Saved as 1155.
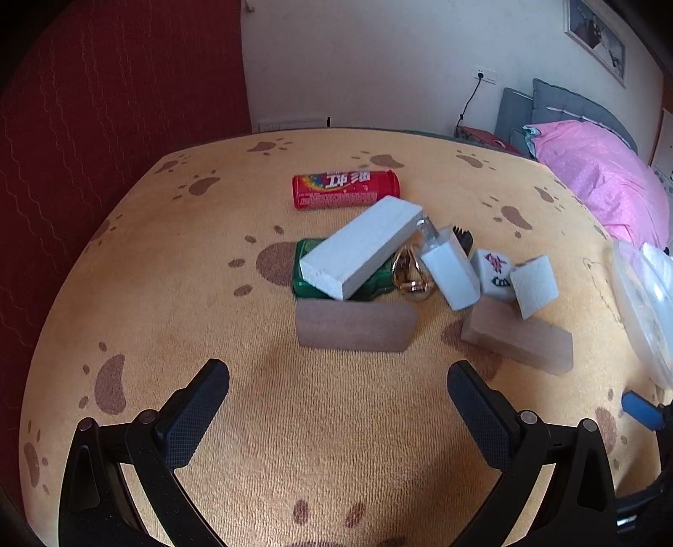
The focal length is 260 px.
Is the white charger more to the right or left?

right

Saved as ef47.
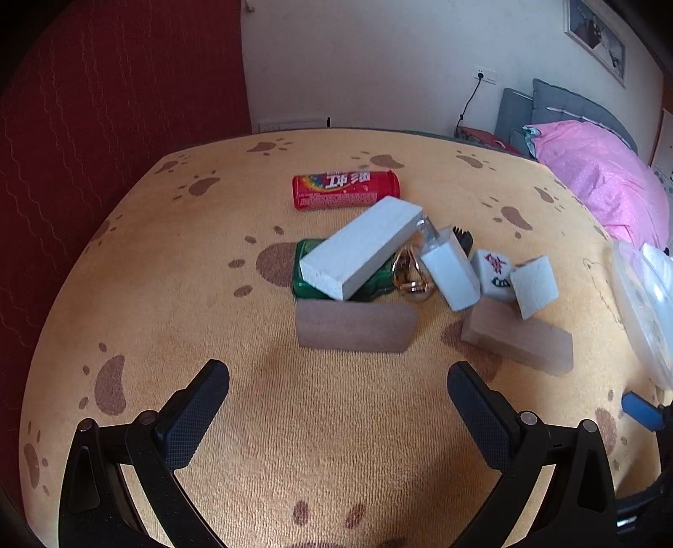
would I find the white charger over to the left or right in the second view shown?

right

